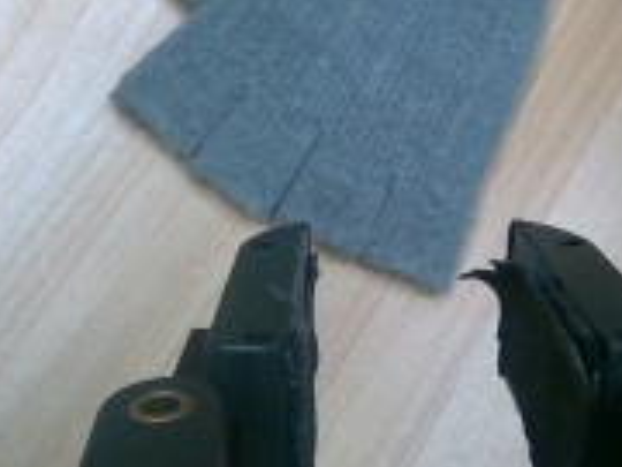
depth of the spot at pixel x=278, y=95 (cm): 19.9
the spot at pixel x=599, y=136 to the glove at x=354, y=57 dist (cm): 7.4
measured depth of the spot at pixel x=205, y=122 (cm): 19.4
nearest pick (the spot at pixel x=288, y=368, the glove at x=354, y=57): spot at pixel x=288, y=368
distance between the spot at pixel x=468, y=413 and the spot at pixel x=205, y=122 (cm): 9.8
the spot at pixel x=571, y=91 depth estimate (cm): 21.5
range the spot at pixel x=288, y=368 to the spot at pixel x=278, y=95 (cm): 12.7
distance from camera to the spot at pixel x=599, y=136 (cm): 21.3
